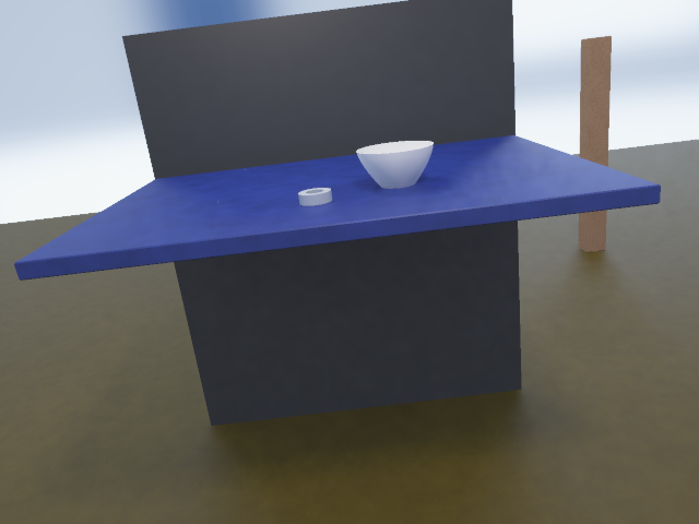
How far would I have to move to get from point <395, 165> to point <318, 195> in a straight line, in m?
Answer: 0.149
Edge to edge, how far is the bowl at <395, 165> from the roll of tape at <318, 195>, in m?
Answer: 0.080
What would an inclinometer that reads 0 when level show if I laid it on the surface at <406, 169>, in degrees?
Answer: 60
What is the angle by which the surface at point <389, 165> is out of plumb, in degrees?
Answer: 25
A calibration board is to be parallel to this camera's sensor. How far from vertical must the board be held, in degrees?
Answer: 19
